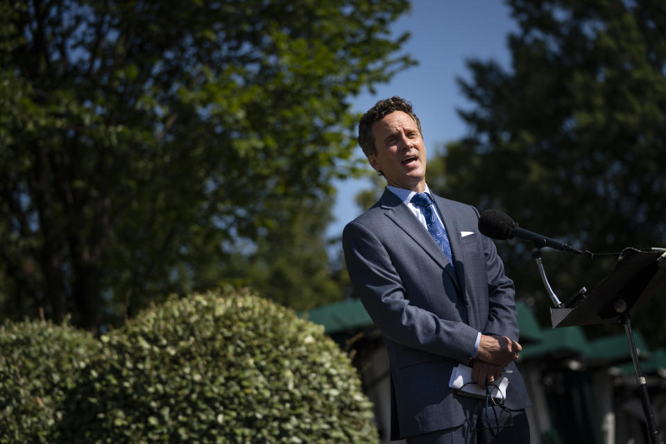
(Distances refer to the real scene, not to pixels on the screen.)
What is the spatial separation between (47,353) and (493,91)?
2462 cm

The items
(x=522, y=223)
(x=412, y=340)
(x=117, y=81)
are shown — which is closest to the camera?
(x=412, y=340)

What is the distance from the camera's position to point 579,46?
24969mm

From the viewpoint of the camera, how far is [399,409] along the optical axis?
119 inches

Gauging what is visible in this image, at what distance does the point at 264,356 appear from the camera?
5770mm

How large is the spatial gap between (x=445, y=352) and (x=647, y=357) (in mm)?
12829

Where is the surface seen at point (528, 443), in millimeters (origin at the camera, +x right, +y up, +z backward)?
(869, -986, -3031)

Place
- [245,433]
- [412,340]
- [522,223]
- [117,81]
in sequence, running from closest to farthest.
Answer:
[412,340] → [245,433] → [117,81] → [522,223]

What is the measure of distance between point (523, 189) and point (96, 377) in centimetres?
1935

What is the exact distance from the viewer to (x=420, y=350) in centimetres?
299

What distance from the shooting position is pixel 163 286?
44.7 ft

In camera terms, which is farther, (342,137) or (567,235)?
(567,235)

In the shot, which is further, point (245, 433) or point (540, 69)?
point (540, 69)

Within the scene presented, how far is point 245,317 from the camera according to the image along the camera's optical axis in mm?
6020

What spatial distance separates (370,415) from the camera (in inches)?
237

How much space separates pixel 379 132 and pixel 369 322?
6036 millimetres

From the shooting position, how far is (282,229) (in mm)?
28766

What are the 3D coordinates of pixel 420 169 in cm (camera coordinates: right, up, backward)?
(43, 26, -335)

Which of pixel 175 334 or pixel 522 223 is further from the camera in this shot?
pixel 522 223

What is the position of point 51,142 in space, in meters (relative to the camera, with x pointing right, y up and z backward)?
(-3.97, 1.12, -9.62)

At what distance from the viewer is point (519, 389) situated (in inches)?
121

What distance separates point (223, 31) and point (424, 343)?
8.96 metres

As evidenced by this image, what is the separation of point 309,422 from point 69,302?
718 centimetres
